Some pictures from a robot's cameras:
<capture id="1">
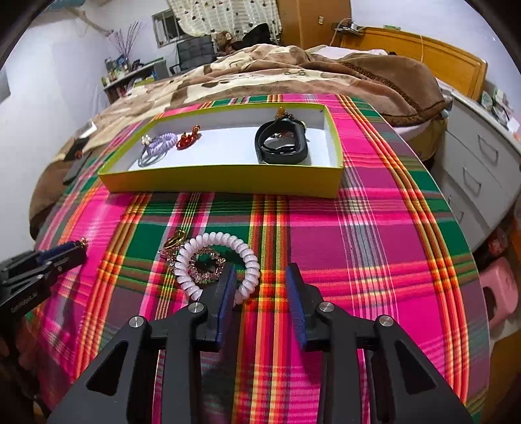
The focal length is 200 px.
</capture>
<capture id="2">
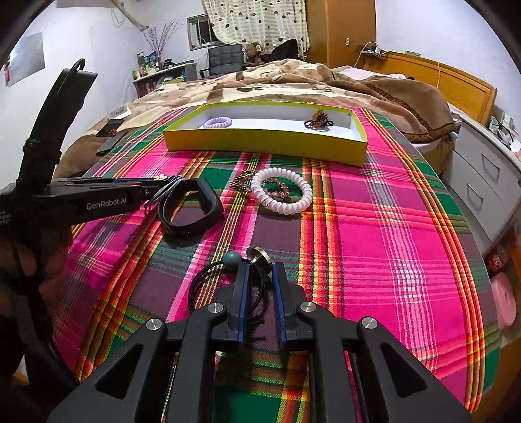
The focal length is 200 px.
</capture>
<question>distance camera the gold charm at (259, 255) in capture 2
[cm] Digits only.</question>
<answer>12.2</answer>
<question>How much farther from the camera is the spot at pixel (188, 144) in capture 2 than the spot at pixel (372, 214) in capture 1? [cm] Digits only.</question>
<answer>11.0</answer>
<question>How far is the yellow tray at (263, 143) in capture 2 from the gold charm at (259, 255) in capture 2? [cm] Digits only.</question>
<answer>15.6</answer>
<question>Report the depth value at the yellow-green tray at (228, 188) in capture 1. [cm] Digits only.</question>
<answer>17.6</answer>
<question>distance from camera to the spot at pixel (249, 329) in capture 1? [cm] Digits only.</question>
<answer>10.8</answer>
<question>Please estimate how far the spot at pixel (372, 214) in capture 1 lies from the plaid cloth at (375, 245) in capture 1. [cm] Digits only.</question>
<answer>3.0</answer>
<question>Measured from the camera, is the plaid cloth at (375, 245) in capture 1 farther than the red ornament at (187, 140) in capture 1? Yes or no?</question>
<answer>no</answer>
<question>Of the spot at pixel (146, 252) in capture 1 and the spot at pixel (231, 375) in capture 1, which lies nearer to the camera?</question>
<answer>spot at pixel (231, 375) in capture 1</answer>
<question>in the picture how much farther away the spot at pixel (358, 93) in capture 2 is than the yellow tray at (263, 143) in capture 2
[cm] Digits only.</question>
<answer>52.9</answer>
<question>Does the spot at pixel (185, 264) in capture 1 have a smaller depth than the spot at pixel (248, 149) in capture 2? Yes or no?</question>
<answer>yes</answer>
